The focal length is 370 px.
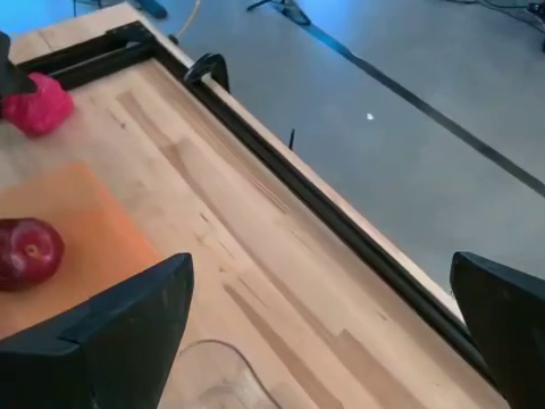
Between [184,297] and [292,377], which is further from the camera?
[292,377]

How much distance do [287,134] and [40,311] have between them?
1463 millimetres

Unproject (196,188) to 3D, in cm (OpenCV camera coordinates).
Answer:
(-9.4, -2.1, 47.6)

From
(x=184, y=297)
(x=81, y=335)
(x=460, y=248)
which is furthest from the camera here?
(x=460, y=248)

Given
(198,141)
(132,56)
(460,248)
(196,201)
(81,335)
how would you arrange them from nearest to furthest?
(81,335), (196,201), (198,141), (132,56), (460,248)

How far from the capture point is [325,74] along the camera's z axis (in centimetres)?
201.5

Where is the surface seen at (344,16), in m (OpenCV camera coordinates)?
(0.471, -1.219, 2.365)

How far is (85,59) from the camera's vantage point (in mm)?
608

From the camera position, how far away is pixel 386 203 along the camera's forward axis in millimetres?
1534

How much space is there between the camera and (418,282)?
0.39 meters

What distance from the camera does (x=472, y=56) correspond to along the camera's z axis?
7.102ft

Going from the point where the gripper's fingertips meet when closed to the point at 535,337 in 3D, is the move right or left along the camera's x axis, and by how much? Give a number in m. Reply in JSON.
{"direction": "right", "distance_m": 0.037}

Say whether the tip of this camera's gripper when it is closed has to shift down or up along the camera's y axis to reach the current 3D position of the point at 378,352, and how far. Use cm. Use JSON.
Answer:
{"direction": "down", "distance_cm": 13.0}

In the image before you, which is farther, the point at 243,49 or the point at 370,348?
the point at 243,49

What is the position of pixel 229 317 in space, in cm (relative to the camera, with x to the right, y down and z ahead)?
(-4.3, 11.6, 38.4)

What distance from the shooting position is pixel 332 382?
34.8 cm

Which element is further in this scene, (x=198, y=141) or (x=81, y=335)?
(x=198, y=141)

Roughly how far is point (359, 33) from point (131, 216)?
221.8 centimetres

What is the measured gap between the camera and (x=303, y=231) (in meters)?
0.44

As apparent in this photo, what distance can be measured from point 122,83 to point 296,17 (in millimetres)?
2044

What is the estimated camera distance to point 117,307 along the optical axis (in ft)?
0.24

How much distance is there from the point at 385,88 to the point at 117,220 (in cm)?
183.3

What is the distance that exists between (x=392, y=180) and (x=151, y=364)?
162.9 centimetres

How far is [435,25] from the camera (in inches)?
92.56

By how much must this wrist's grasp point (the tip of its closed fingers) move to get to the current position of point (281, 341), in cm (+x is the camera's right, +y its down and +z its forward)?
(-0.8, 11.8, 26.1)

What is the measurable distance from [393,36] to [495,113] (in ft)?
2.62

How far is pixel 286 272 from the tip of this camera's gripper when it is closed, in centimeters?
30.9
